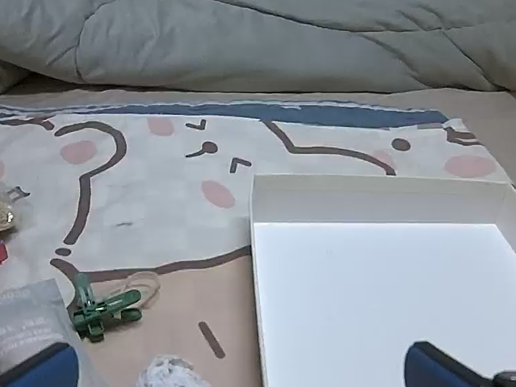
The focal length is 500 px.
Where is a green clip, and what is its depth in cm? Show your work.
Location: (93, 315)
Edge pixels: (76, 303), (134, 322)
Size in the image = sqrt((134 - 76)**2 + (322 - 303)**2) = 61 px
Real size ~ 4.5 cm
Depth = focal length * real size / size in the image = 500 * 4.5 / 61 = 36.9 cm
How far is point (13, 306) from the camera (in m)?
0.337
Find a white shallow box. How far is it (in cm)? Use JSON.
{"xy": [364, 266], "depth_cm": 42.8}
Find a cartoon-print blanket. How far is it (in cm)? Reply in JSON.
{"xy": [120, 193], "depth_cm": 49.4}
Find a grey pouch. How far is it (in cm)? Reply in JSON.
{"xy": [22, 321], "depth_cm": 32.2}
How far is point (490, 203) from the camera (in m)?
0.476
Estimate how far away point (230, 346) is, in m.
0.351
